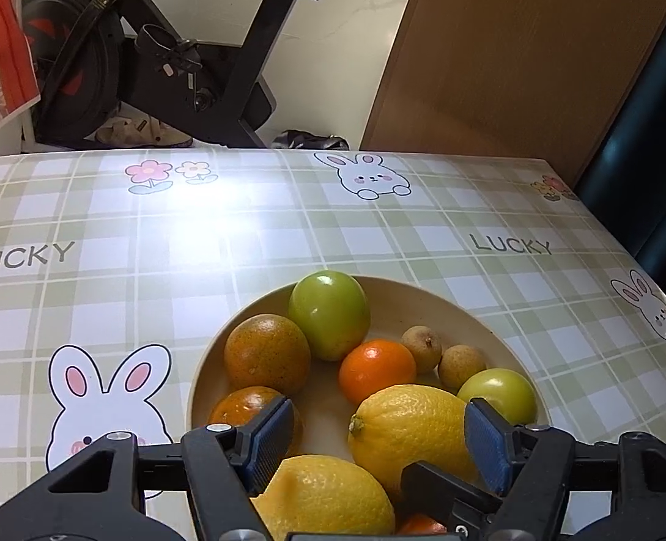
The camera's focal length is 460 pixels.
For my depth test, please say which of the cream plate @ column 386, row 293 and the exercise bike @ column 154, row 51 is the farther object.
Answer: exercise bike
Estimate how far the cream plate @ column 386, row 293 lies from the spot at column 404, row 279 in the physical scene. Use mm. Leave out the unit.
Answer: 52
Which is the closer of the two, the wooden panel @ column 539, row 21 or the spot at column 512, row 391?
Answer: spot at column 512, row 391
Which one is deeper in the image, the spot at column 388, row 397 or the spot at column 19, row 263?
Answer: spot at column 19, row 263
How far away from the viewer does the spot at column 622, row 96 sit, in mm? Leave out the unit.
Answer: 481
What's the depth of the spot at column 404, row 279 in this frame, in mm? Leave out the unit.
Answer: 325
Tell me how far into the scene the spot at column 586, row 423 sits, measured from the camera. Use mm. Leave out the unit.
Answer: 259
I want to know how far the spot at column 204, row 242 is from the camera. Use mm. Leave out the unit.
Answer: 311
